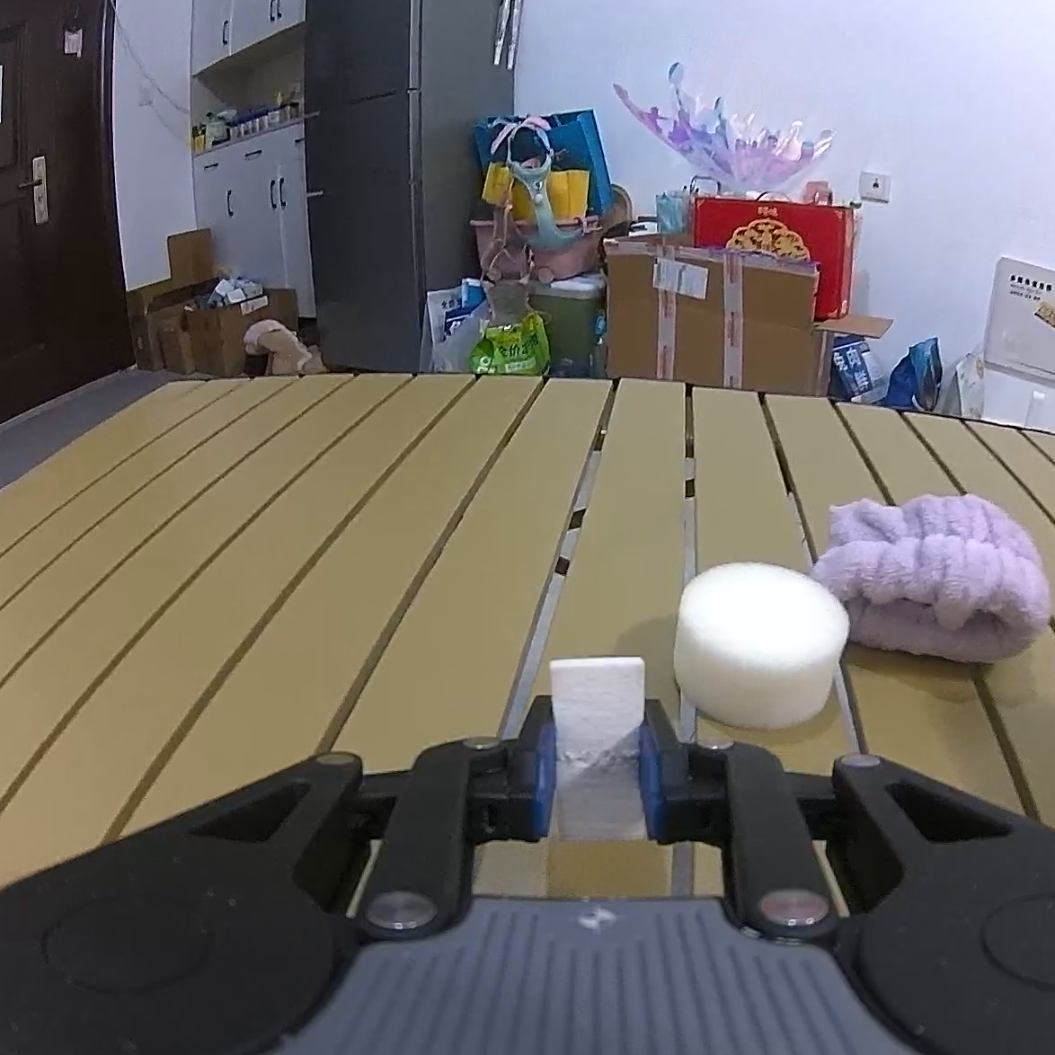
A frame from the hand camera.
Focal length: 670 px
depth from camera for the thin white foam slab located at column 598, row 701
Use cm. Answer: 13.1 centimetres.
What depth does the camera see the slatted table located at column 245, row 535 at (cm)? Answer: 33.0 centimetres.
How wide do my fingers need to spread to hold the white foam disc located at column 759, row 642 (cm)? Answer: 5.8 centimetres.
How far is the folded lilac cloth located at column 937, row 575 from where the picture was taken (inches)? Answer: 8.7 inches.
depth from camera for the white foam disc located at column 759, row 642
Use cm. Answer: 21.0 centimetres.
